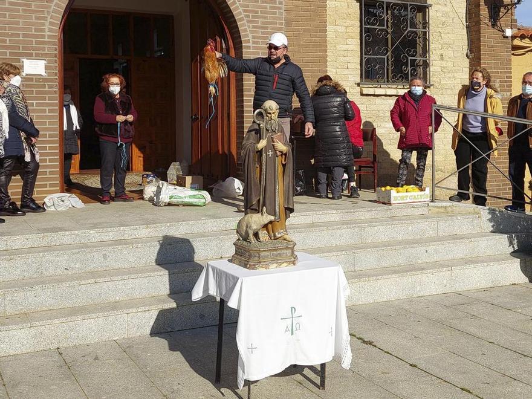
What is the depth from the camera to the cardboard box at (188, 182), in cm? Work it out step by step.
Opposite edges: (176, 182), (203, 182)
Actual span across the line of sight ≈ 37.9 cm
Span in pixels = 203 - 176 = 27 px
Focal length ≈ 700 px
Distance from the camera = focal length * actual span / span in pixels = 700 * 37.9 / 27 = 982.6 cm
